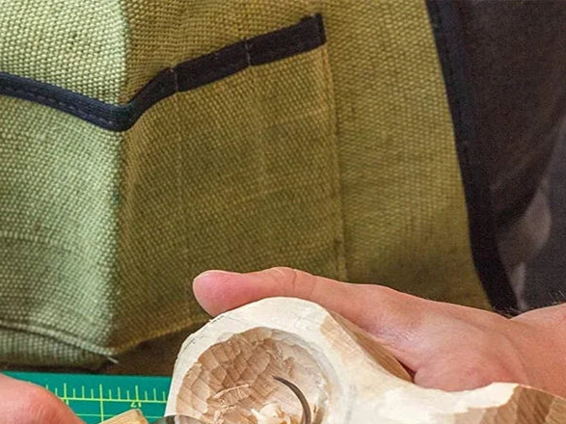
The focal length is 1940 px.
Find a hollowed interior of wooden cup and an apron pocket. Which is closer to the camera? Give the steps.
Hollowed interior of wooden cup: at (253, 384), depth ~ 85.5 cm
Apron pocket: at (121, 189), depth ~ 94.7 cm
Compare the depths: 85.5 < 94.7
Answer: hollowed interior of wooden cup
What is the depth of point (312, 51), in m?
0.965
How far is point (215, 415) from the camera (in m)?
0.847
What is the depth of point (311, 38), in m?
0.963
